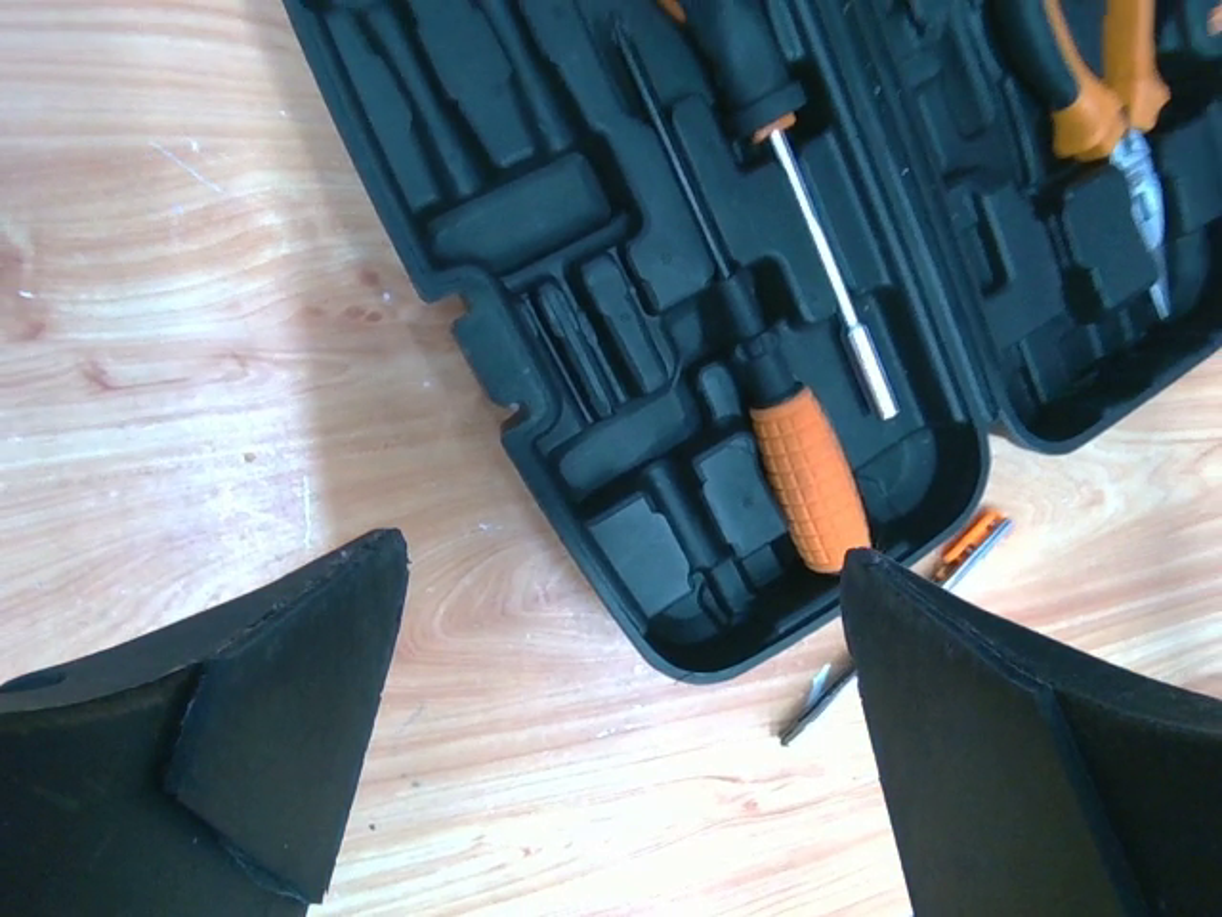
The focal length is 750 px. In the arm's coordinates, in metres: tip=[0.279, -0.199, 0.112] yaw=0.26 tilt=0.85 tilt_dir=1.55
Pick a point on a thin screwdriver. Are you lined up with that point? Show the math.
Thin screwdriver: at (732, 33)
Where the gripper would land, going straight down: (548, 510)
Offset right in the image ≈ 0.051 m
Offset up in the image ≈ 0.140 m
Image right, in the arm's axes = (cos(yaw), sin(yaw)) = (cos(0.26), sin(0.26)) = (0.966, 0.257)
Image up, in the arm's axes = (-sin(yaw), cos(yaw)) = (-0.257, 0.966)
Move = offset right × image right + offset up × image up = 0.051 × (0.966, 0.257) + 0.140 × (-0.257, 0.966) = (0.013, 0.148) m
New position = tip + move = (0.279, -0.199) + (0.013, 0.148) = (0.292, -0.051) m
Length of the move = √(0.013² + 0.148²) = 0.149 m
Lined up (within 0.02 m)? 0.149 ≥ 0.02, so no
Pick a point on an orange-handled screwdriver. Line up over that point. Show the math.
Orange-handled screwdriver: at (804, 459)
Where the gripper would land, going straight down: (548, 510)
Offset right in the image ≈ 0.083 m
Offset up in the image ≈ 0.015 m
Image right, in the arm's axes = (cos(yaw), sin(yaw)) = (cos(0.26), sin(0.26)) = (0.966, 0.257)
Image up, in the arm's axes = (-sin(yaw), cos(yaw)) = (-0.257, 0.966)
Move = offset right × image right + offset up × image up = 0.083 × (0.966, 0.257) + 0.015 × (-0.257, 0.966) = (0.076, 0.036) m
New position = tip + move = (0.279, -0.199) + (0.076, 0.036) = (0.355, -0.163) m
Length of the move = √(0.076² + 0.036²) = 0.084 m
Lined up before moving (within 0.02 m)? 0.084 ≥ 0.02, so no
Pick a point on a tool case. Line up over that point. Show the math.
Tool case: at (999, 266)
Where the gripper would land, going straight down: (548, 510)
Offset right in the image ≈ 0.160 m
Offset up in the image ≈ 0.084 m
Image right, in the arm's axes = (cos(yaw), sin(yaw)) = (cos(0.26), sin(0.26)) = (0.966, 0.257)
Image up, in the arm's axes = (-sin(yaw), cos(yaw)) = (-0.257, 0.966)
Move = offset right × image right + offset up × image up = 0.160 × (0.966, 0.257) + 0.084 × (-0.257, 0.966) = (0.133, 0.122) m
New position = tip + move = (0.279, -0.199) + (0.133, 0.122) = (0.412, -0.077) m
Length of the move = √(0.133² + 0.122²) = 0.180 m
Lined up before moving (within 0.02 m)? 0.180 ≥ 0.02, so no
